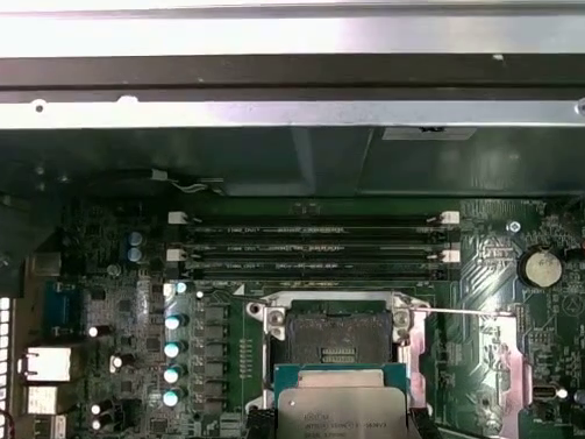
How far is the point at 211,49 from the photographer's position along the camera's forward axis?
121 mm

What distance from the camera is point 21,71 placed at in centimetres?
12.3

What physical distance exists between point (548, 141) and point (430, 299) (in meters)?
0.119

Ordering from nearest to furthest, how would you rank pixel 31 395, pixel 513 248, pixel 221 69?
pixel 221 69
pixel 31 395
pixel 513 248

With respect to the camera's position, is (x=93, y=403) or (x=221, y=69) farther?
(x=93, y=403)

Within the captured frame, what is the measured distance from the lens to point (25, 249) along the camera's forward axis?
21.4cm

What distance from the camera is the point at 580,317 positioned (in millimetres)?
247

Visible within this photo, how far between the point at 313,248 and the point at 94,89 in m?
0.159

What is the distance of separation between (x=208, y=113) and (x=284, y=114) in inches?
0.75

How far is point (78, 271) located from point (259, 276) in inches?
4.07

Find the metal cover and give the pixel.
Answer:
(491, 372)

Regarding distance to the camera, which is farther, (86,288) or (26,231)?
(86,288)

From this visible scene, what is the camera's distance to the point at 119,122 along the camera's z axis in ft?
0.394

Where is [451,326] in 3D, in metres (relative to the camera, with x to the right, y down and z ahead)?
(0.089, 0.060, 0.250)

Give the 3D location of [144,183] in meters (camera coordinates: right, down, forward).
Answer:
(-0.074, -0.018, 0.237)

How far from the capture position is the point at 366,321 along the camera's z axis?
0.821 feet

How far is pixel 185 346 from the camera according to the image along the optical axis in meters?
0.258

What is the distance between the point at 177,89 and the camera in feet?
0.393
